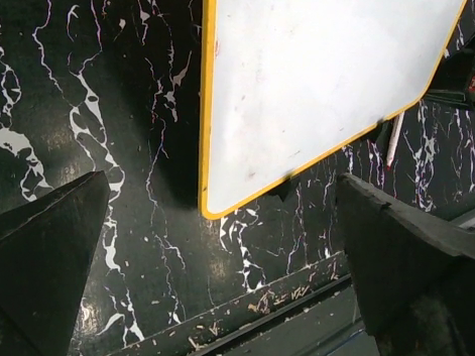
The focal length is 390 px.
(1) Tell me the along-axis distance from the gripper's tips to the marker.
(A) 25.6 centimeters (B) 45.7 centimeters
Solution: (A)
(2) Should the TCP slide left or right to align with the marker?
(A) left (B) right
Solution: (B)
